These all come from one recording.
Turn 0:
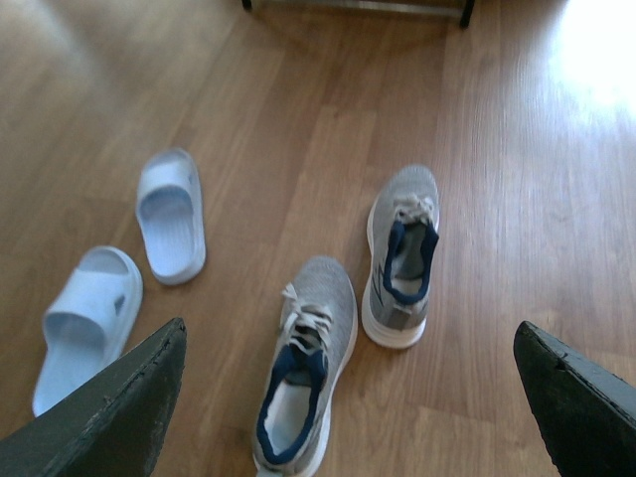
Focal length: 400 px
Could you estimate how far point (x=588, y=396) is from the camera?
75 mm
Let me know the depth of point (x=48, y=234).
642 mm
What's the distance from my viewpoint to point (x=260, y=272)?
588 mm
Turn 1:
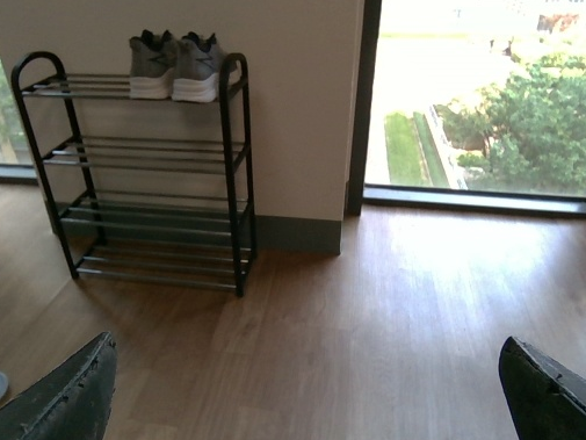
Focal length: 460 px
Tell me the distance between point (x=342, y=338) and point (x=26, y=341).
704 mm
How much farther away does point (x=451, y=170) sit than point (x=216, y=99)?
628 mm
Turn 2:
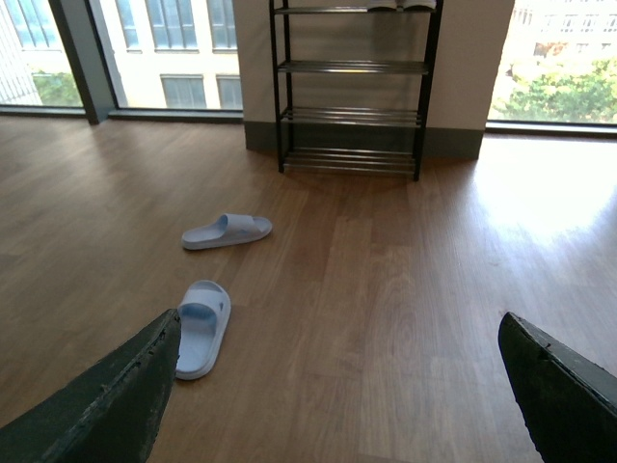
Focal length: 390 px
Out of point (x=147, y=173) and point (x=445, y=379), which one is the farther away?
point (x=147, y=173)
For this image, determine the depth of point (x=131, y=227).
1085 mm
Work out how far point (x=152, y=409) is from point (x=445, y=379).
684 mm
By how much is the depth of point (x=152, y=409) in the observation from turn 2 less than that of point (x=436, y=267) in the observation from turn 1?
1171 mm
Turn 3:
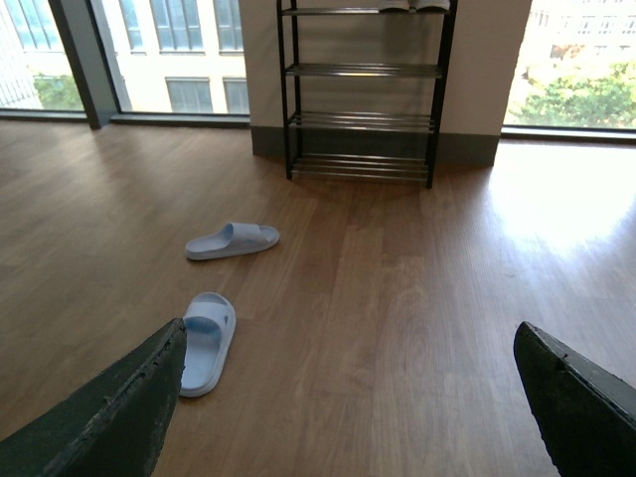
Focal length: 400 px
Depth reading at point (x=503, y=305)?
845 mm
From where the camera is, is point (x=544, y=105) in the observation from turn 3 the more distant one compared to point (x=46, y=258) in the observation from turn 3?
yes
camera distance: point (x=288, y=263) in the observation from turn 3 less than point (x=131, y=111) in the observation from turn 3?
yes
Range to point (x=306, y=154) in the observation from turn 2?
1505 mm
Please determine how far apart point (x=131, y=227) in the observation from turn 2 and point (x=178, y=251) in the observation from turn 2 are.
201 mm
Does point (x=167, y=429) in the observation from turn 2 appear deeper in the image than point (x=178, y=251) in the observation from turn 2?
no
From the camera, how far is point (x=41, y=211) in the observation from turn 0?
666 mm
